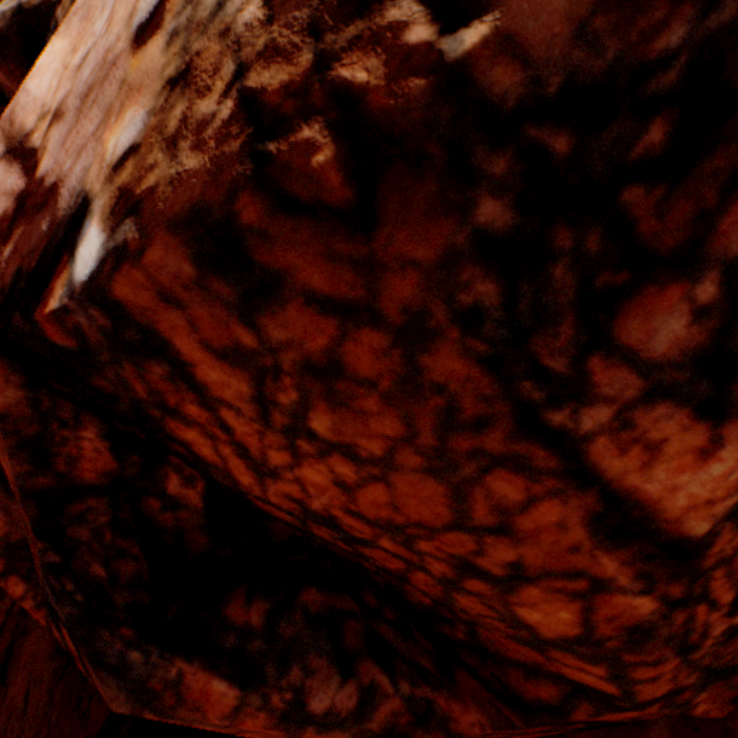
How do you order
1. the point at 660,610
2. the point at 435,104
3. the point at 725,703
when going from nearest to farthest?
1. the point at 435,104
2. the point at 660,610
3. the point at 725,703

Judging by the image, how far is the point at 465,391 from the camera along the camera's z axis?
2412 mm

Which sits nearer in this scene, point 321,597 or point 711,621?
point 711,621

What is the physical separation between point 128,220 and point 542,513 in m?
3.02

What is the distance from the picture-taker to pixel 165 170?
2.57 meters

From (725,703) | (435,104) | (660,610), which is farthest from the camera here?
(725,703)

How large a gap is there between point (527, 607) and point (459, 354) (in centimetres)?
213

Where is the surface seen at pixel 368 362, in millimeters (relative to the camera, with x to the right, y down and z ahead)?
(-5, -30, 2365)

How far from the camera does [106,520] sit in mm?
4425

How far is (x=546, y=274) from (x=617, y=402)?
31.5 inches

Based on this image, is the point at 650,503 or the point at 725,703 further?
the point at 725,703

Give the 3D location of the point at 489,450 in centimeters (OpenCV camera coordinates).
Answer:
(67, 46, 257)

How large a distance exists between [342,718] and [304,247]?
182 inches

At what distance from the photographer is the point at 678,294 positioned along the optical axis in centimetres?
222

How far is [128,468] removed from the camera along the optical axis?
4208mm

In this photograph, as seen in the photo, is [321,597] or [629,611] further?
[321,597]

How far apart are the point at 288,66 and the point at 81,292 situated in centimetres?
181

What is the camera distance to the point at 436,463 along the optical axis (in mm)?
2651

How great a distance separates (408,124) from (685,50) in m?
1.18

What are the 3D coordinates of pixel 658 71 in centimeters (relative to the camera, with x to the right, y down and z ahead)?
(122, -125, 198)

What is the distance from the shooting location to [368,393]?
99.2 inches

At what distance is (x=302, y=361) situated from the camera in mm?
2578

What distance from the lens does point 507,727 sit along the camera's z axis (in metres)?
3.99
